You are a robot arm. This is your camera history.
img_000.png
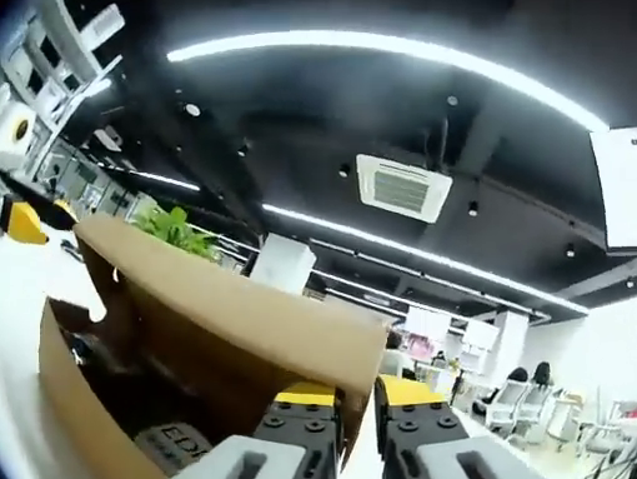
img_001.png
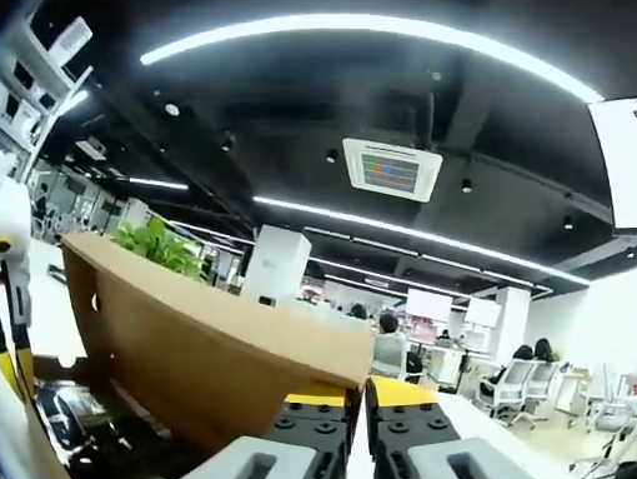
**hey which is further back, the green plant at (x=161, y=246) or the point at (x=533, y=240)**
the point at (x=533, y=240)

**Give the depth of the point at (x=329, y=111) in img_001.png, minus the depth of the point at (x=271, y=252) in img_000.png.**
-2.79 m

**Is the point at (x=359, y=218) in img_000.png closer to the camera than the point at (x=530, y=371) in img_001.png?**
no

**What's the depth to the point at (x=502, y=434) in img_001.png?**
roughly 0.42 m

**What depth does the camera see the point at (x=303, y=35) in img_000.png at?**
roughly 1.47 m

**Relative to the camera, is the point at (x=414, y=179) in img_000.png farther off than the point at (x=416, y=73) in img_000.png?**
yes

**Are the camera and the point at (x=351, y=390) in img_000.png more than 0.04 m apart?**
yes

